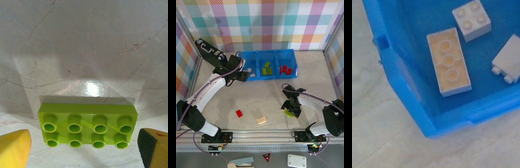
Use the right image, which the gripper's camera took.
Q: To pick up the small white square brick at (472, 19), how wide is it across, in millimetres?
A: About 31 mm, judging by the image.
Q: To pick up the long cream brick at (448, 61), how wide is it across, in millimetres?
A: About 32 mm, judging by the image.
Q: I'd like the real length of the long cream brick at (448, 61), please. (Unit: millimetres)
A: I'd guess 66 mm.
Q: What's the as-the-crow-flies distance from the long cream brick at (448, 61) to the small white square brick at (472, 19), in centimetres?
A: Straight line: 5.2 cm.
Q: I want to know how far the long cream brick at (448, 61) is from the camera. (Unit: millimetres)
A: The depth is 287 mm.
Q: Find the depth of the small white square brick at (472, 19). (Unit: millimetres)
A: Around 294 mm.
